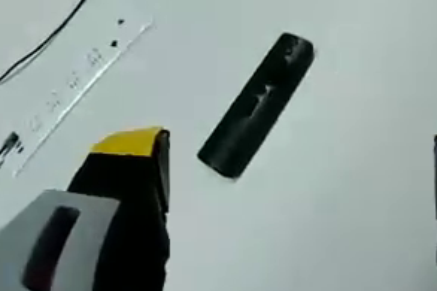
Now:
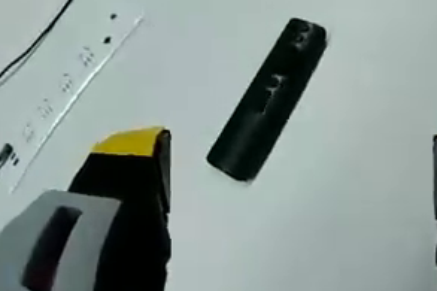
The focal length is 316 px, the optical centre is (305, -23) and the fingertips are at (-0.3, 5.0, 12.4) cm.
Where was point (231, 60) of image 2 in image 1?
[226, 68]
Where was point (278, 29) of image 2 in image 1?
[269, 42]
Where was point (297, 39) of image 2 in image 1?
[287, 52]
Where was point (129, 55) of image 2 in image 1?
[134, 59]
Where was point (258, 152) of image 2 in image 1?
[245, 152]
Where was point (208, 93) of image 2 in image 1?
[203, 97]
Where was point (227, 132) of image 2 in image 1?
[218, 132]
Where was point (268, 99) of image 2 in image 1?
[256, 105]
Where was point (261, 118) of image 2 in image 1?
[250, 122]
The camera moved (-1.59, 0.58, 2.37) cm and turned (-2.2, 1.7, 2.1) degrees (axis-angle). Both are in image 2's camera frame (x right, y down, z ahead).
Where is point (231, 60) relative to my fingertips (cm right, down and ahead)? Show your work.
Match in image 1: (226, 68)
Lens distortion: too large to triangulate
Estimated depth: about 27.7 cm
Right of the camera: about -6.7 cm
Down from the camera: about 7.6 cm
Offset = (right, down, depth) - fingertips = (-6.7, 7.6, 27.7) - (-0.3, 5.0, 12.4) = (-6.4, 2.6, 15.3) cm
If I closed now, would that point be between the fingertips? no
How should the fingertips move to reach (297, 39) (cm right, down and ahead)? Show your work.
Match in image 1: (287, 52)
Lens distortion: small
Without the rotation = (287, 52) rotated by (2.2, -1.7, -2.1) degrees = (280, 40)
Disparity in x = 280 - 297 = -17 px
Pixels from centre = 280 - 305 = -25 px
Depth = (focal length * move right - pixels from centre * move ahead) / disparity = (316 * (-1.59) - (-25) * 2.37) / (-17) = (-502.44 - (-59.25)) / (-17) = -443.19 / (-17) = 26.1 cm
Right of the camera = (x - centre x) * depth / focal length = (297 - 305) * 26.1 / 316 = -0.7 cm
Down from the camera = (y - centre y) * depth / focal length = (39 - (-23)) * 26.1 / 316 = 5.1 cm
Offset = (right, down, depth) - fingertips = (-0.7, 5.1, 26.1) - (-0.3, 5.0, 12.4) = (-0.4, 0.1, 13.7) cm
If I closed now, would that point be between the fingertips? no
